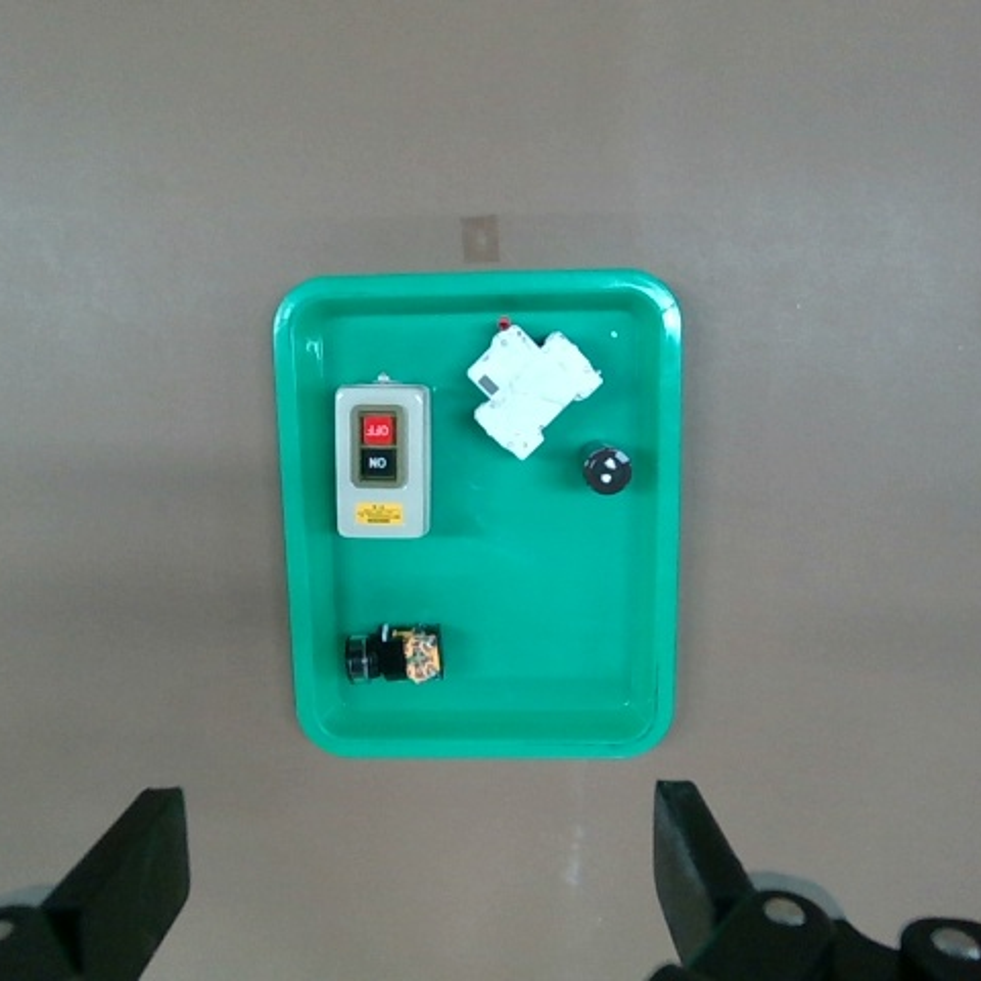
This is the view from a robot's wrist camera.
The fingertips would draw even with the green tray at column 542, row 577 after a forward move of 40 cm.
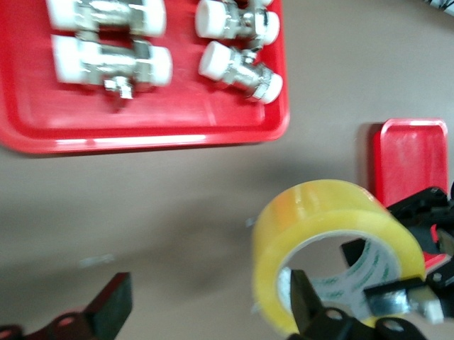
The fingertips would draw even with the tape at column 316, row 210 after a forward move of 3 cm.
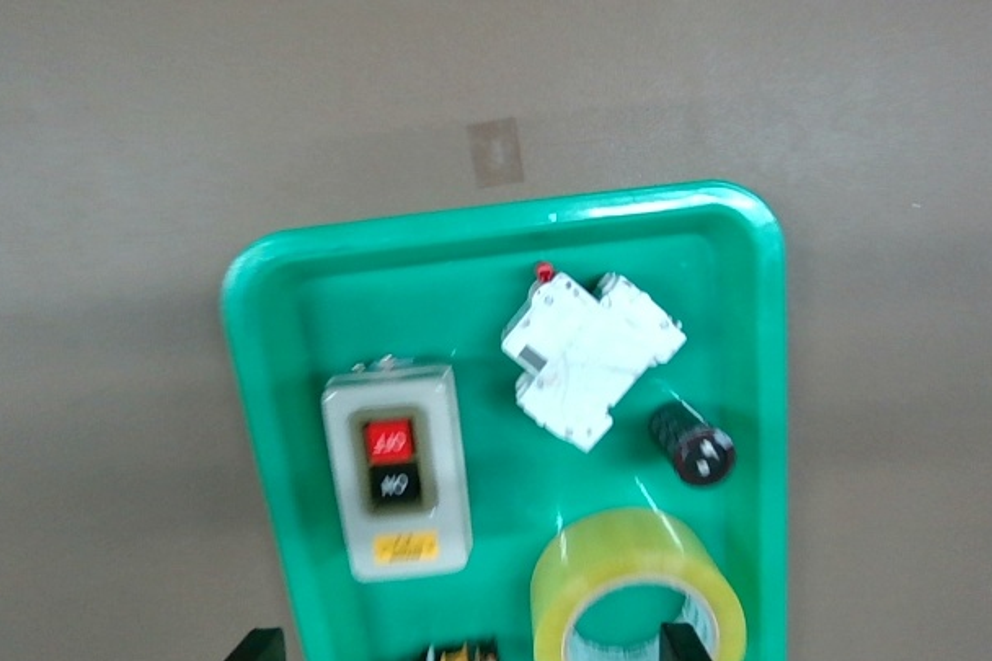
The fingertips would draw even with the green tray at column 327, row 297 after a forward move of 16 cm.
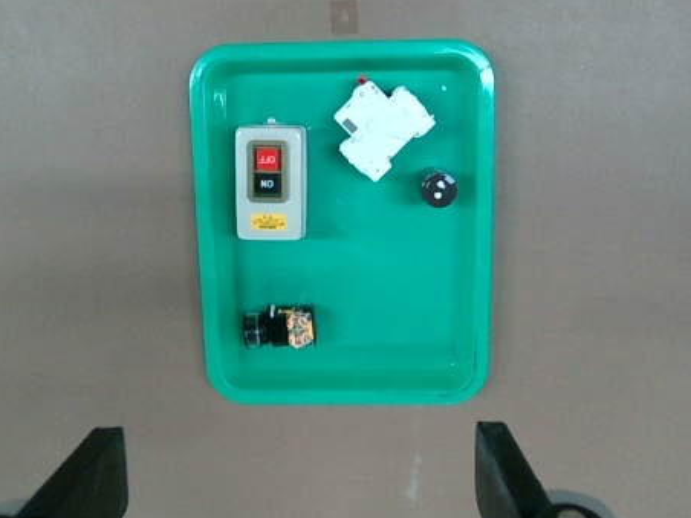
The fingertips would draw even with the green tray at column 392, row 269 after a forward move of 40 cm.
